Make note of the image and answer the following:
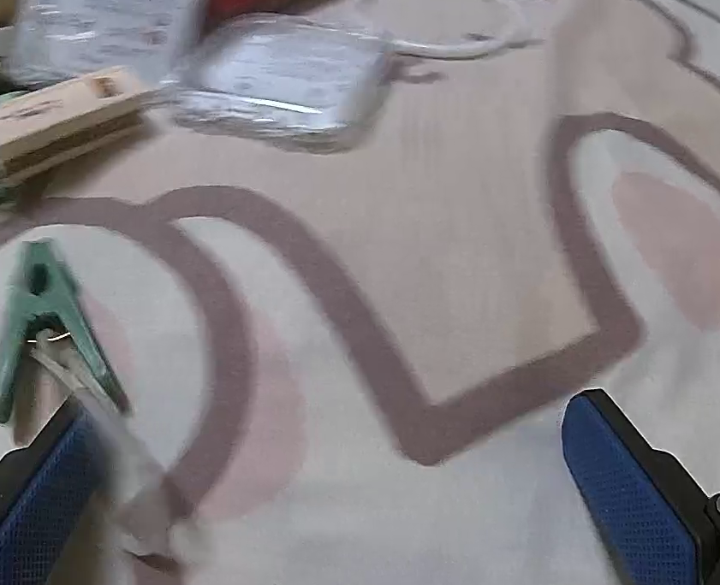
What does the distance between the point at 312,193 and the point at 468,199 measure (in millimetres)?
45

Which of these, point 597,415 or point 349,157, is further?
point 349,157

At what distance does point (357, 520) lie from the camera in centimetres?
9.5

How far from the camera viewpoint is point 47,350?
11.3 cm

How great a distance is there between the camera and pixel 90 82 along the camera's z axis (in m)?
0.149

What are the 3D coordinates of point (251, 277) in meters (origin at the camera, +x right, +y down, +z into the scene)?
(-0.027, -0.004, 0.131)

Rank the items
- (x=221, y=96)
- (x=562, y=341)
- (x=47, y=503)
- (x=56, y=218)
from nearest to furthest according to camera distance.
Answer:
(x=47, y=503)
(x=562, y=341)
(x=56, y=218)
(x=221, y=96)

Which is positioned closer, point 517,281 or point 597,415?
point 597,415

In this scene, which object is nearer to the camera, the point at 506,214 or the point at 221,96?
the point at 506,214

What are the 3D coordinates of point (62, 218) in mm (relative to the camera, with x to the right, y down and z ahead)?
(-90, -21, 141)

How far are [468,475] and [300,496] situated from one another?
3.3cm

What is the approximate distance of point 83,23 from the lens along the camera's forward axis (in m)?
0.165

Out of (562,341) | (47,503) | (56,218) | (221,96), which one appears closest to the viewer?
(47,503)

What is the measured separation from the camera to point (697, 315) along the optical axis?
0.123 m

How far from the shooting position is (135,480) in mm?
97

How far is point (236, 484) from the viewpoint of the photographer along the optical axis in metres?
0.098

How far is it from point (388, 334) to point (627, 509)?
0.065 metres

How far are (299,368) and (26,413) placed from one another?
66 millimetres

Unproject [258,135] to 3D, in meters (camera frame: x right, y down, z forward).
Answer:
(-0.033, -0.050, 0.163)

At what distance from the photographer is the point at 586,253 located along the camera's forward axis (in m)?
0.135

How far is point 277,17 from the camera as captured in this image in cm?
20.9

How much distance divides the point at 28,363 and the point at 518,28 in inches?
9.08

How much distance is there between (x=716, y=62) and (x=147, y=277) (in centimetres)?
27.1
